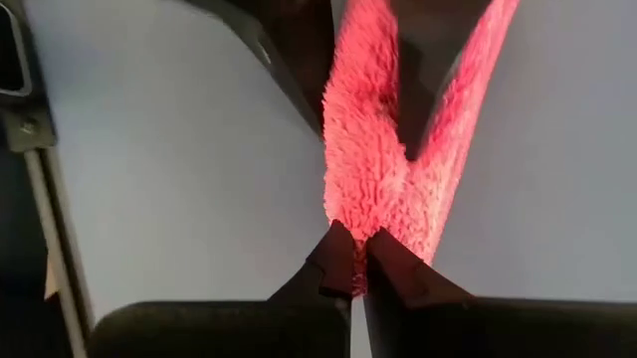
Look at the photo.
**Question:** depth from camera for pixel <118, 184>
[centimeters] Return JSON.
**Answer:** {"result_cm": 17.2}

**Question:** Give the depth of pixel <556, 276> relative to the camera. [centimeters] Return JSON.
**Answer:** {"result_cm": 14.2}

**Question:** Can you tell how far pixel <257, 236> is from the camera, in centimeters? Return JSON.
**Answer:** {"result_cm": 16.4}

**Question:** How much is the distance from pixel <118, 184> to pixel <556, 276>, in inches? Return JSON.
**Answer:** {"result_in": 8.7}

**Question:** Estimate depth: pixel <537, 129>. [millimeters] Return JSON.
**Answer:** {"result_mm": 142}

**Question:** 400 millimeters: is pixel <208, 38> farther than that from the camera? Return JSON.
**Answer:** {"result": false}

